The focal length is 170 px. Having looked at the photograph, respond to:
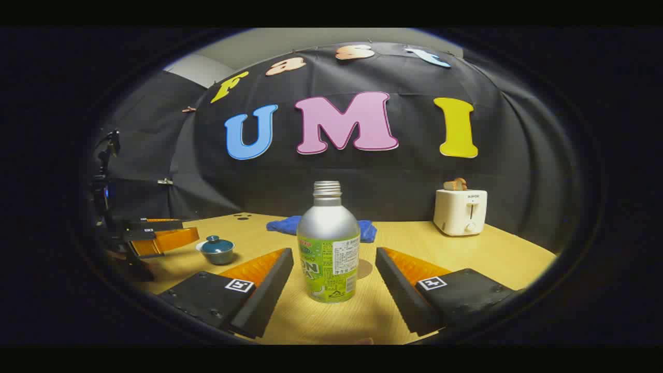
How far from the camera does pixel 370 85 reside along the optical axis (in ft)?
1.810

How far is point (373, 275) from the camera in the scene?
0.872 ft

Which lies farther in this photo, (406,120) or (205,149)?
(205,149)

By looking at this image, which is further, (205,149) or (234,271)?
(205,149)

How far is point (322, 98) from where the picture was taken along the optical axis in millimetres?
600

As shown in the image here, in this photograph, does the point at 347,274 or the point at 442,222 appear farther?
the point at 442,222

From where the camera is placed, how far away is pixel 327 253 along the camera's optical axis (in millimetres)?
170

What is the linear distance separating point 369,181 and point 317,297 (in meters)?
0.522

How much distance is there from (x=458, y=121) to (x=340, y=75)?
22.20 inches

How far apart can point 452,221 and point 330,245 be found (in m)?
0.455

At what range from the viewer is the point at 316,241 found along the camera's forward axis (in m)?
0.170

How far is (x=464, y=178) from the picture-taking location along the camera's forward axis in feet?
1.772

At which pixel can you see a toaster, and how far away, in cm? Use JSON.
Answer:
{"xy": [460, 211], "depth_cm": 39.0}

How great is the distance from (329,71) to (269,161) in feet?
1.845

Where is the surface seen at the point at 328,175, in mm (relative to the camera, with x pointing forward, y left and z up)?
(666, 16, 68)

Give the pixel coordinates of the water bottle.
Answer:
(328, 243)

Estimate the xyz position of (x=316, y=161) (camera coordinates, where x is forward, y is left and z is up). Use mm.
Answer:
(664, 67, 136)

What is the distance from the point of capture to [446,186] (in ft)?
1.783

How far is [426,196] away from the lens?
1.961ft
